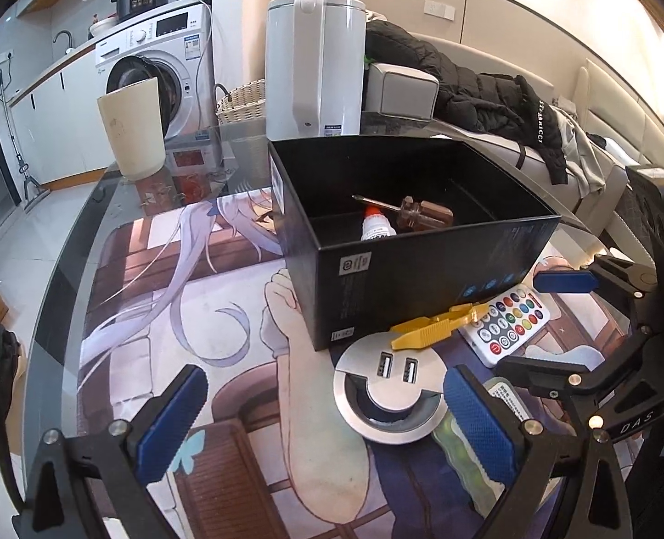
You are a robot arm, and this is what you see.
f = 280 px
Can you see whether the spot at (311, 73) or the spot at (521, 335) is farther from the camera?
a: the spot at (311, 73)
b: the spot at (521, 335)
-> a: the spot at (311, 73)
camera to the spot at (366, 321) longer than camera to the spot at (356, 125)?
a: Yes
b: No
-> b: No
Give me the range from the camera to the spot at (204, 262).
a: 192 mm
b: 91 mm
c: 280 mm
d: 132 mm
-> a: 192 mm
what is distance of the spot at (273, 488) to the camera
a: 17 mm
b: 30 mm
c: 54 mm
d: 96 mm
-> d: 96 mm
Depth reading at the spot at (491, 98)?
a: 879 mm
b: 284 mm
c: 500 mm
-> a: 879 mm
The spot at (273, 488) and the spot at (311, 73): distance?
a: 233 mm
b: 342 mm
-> b: 342 mm
